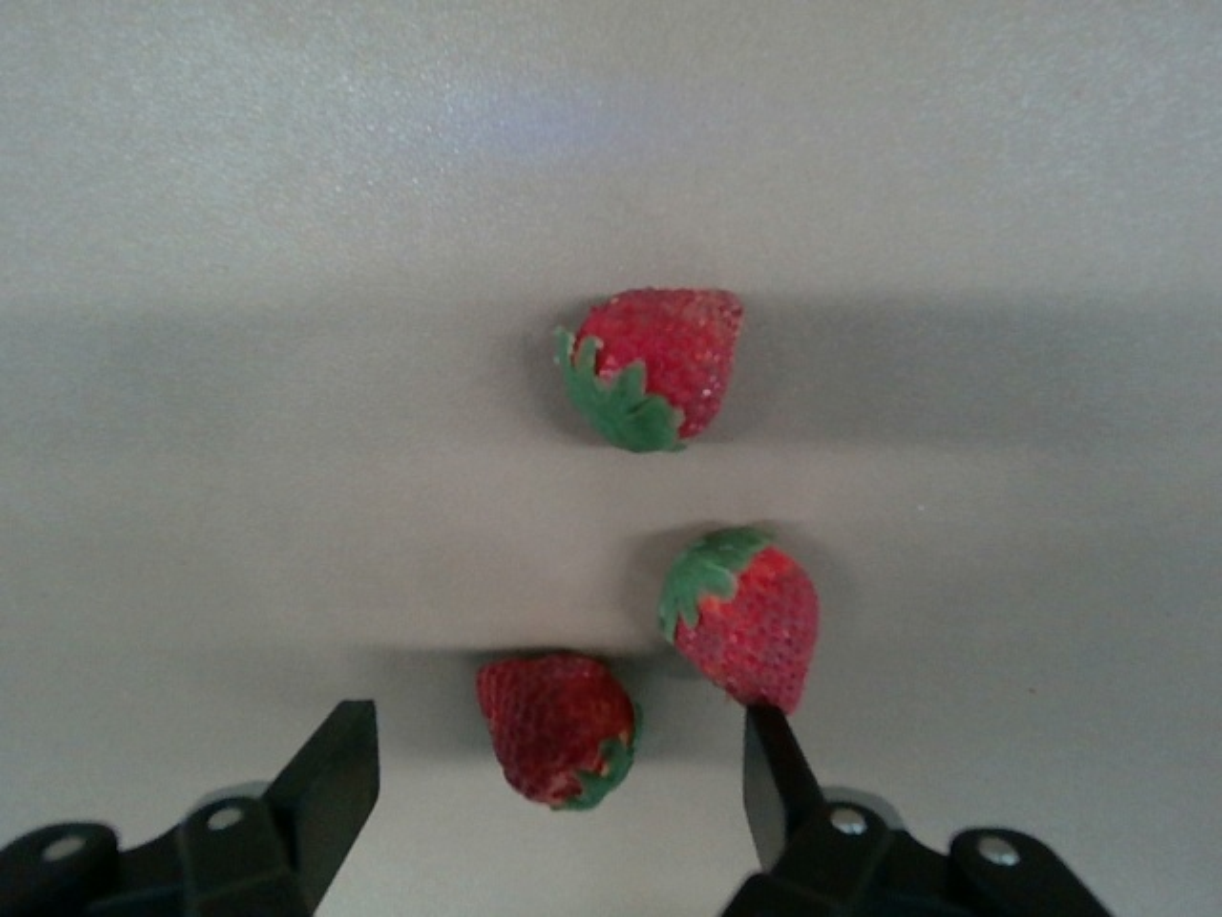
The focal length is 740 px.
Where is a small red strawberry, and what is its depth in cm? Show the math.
Pixel: (646, 363)
Edges: (564, 370), (730, 370)
Apparent span = 730 - 564 = 166 px
Real span: about 3.1 cm
Distance = focal length * real span / apparent span = 740 * 3.1 / 166 = 13.8 cm
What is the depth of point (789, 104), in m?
0.138
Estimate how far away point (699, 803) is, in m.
0.185
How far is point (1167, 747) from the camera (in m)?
0.178
